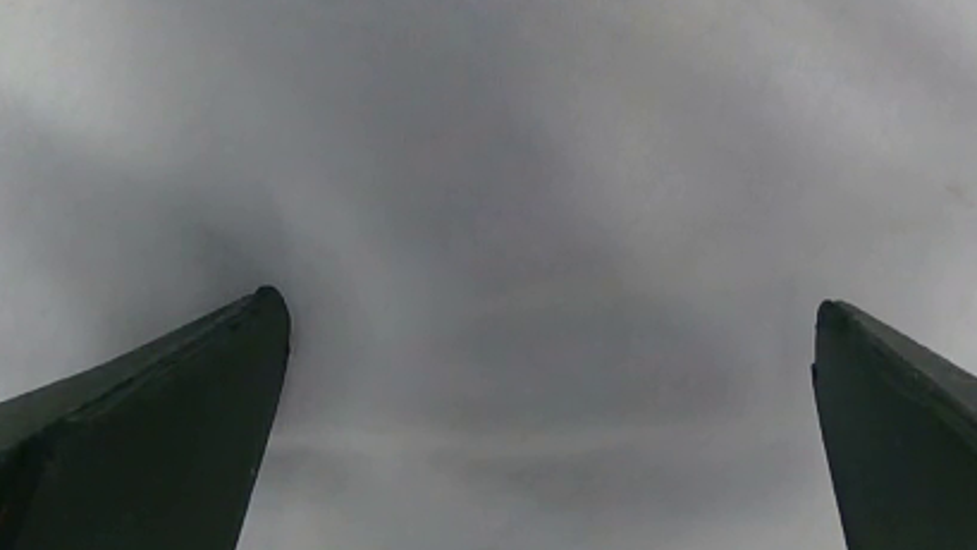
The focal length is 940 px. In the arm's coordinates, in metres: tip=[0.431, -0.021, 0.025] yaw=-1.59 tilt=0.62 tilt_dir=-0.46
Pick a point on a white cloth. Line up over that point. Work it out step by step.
White cloth: pixel (569, 3)
Going straight down, the gripper lands at: (522, 283)
Error right in the picture ~ 0.008 m
Error up in the picture ~ 0.047 m
Picture right, in the arm's axes = (cos(yaw), sin(yaw)) = (cos(-1.59), sin(-1.59)) = (-0.019, -1.000)
Picture up, in the arm's axes = (-sin(yaw), cos(yaw)) = (1.000, -0.019)
Move = error right * picture right + error up * picture up = 0.008 * (-0.019, -1.000) + 0.047 * (1.000, -0.019) = (0.047, -0.009) m
Goal = tip + move = (0.431, -0.021) + (0.047, -0.009) = (0.478, -0.030) m
Distance to move = sqrt(0.047**2 + (-0.009)**2) = 0.048 m
Lined up to begin with (within 0.02 m)? 0.048 >= 0.02, so no
